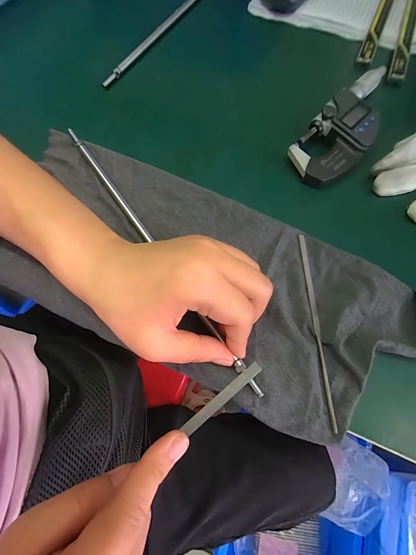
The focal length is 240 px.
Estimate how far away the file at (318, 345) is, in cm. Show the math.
Endpoints: (300, 234), (335, 434)
Real size ≈ 14.8 cm
Size in pixels = √((335 - 300)² + (434 - 234)²) = 203 px
Distance = focal length · real size / size in pixels = 240 · 14.8 / 203 = 17.5 cm
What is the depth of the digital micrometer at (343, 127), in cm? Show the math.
Endpoints: (386, 67), (295, 170)
Real size ≈ 12.7 cm
Size in pixels = √((386 - 295)² + (170 - 67)²) = 137 px
Distance = focal length · real size / size in pixels = 240 · 12.7 / 137 = 22.2 cm
